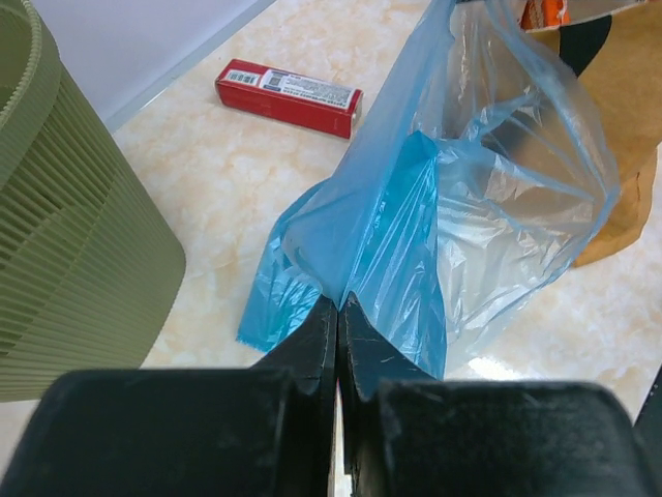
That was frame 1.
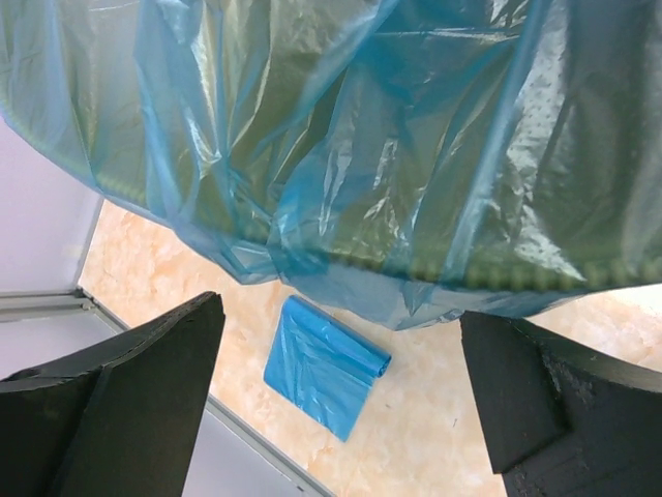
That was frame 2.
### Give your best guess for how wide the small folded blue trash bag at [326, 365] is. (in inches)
4 in.

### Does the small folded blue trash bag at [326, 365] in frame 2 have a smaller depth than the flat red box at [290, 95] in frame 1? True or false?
True.

